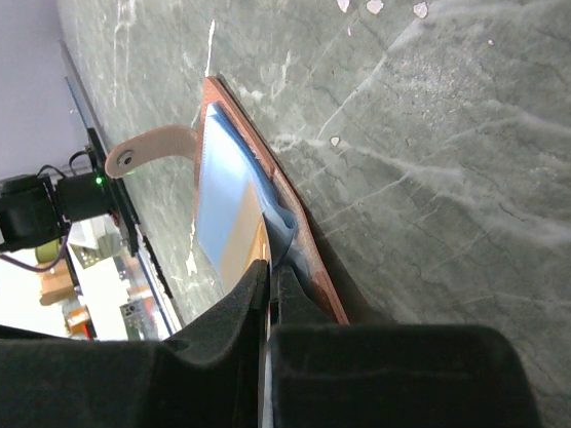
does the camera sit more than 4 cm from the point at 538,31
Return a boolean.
True

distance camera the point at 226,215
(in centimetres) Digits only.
19.2

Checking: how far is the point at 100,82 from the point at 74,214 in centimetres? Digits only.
18.9

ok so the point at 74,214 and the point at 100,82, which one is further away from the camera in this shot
point at 74,214

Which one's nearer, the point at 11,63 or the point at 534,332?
point at 534,332

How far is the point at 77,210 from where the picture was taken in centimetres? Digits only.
53.4

